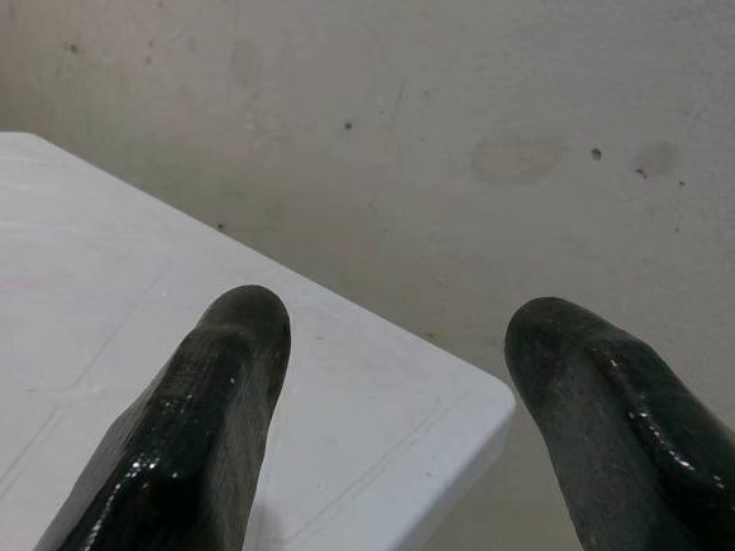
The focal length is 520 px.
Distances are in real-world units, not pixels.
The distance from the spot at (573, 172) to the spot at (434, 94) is 13.4cm.
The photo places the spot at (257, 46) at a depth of 54.2cm.
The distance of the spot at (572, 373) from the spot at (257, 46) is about 54.9cm.
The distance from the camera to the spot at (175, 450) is 5.8cm.
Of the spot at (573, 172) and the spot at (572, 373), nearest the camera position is the spot at (572, 373).
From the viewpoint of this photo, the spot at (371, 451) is 26.4cm away.
